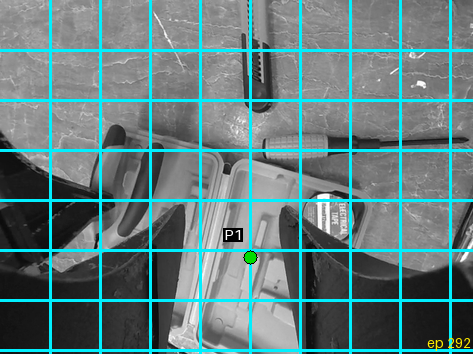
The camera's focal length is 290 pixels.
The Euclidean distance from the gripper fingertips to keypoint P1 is 151 mm.
